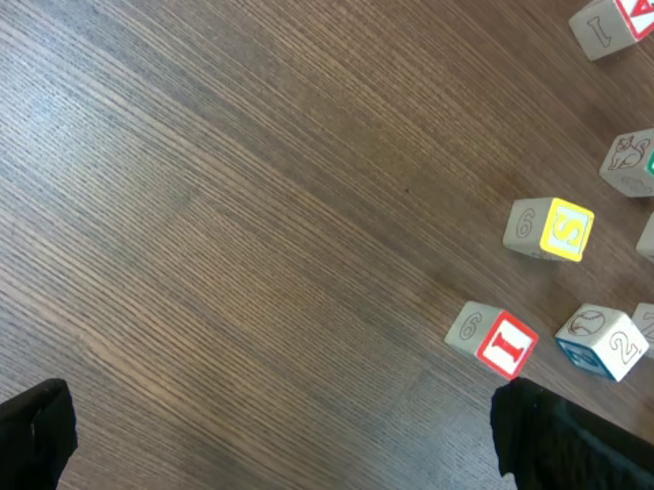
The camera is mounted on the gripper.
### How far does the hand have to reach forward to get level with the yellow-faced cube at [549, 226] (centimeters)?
15.0 centimeters forward.

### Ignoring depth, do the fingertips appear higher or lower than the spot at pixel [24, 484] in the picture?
The fingertips are higher in the picture.

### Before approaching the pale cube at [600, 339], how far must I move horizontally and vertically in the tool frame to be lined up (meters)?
The in-plane displacement from the gripper axis to the pale cube at [600, 339] amounts to 0.178 meters to the right and 0.088 meters down.

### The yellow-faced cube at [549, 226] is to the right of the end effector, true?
Yes.

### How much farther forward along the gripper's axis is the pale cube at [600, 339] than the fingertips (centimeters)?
Approx. 13.3 centimeters.

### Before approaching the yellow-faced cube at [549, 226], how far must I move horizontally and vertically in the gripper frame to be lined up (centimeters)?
Move the gripper 14.1 centimeters to the right and 2.4 centimeters down.

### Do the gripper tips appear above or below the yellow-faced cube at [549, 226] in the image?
In the image, the gripper tips are below the yellow-faced cube at [549, 226].

